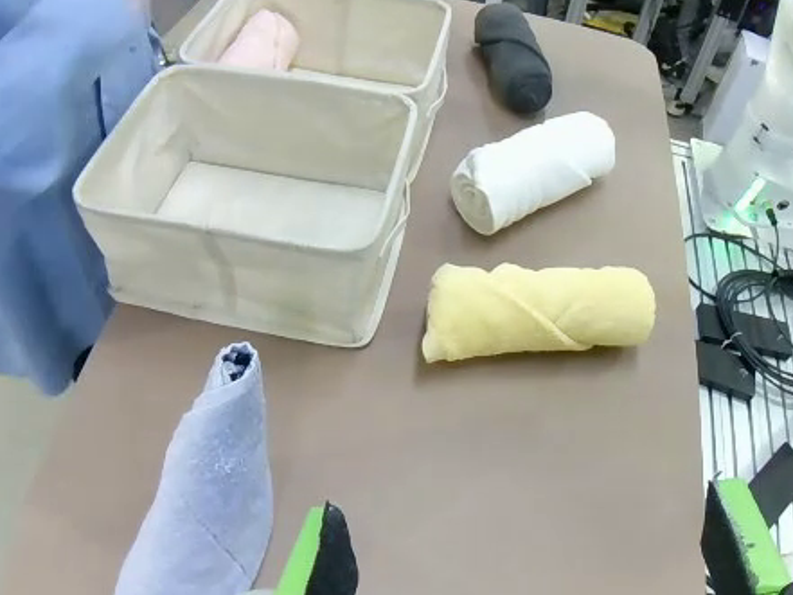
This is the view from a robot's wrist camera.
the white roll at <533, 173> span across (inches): 3.5
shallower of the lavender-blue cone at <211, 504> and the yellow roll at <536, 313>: lavender-blue cone
